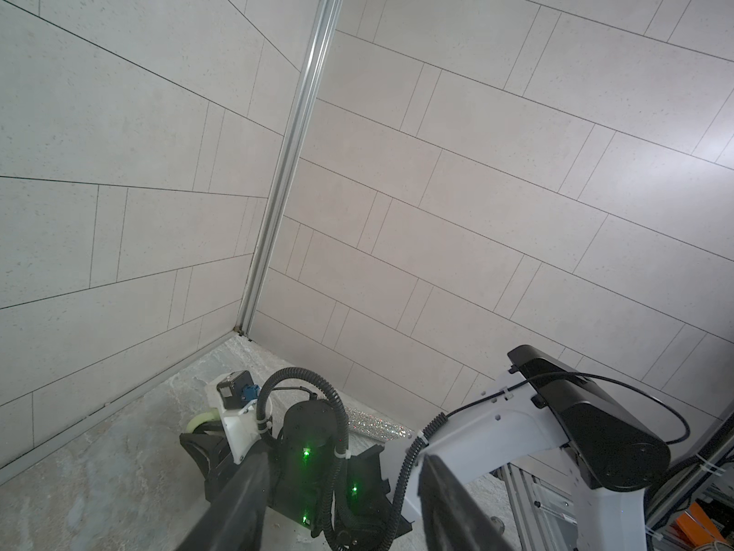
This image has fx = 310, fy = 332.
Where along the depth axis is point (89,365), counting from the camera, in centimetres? 41.2 centimetres
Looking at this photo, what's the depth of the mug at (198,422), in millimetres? 391 millimetres
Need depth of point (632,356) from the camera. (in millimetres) 648 millimetres
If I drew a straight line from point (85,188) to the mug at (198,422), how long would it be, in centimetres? 29.8 centimetres
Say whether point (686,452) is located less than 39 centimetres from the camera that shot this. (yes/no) no
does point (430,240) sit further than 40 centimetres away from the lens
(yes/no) yes
